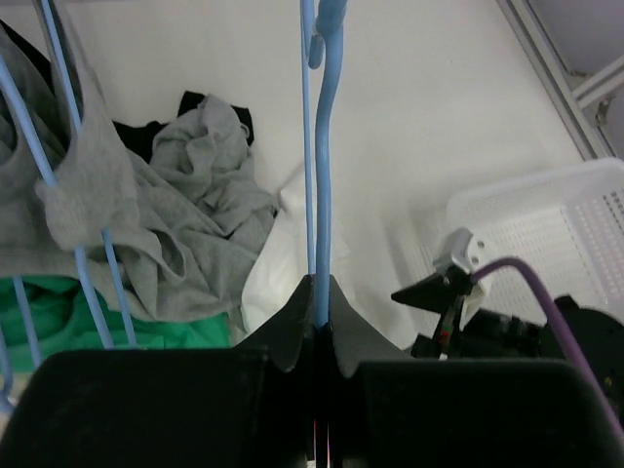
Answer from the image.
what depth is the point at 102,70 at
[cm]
52.9 centimetres

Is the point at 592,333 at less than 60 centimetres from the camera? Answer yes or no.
yes

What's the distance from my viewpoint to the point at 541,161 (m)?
0.682 metres

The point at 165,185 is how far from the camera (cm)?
42.5 centimetres

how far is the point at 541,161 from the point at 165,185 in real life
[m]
0.635 metres

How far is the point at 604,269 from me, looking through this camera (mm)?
628 millimetres

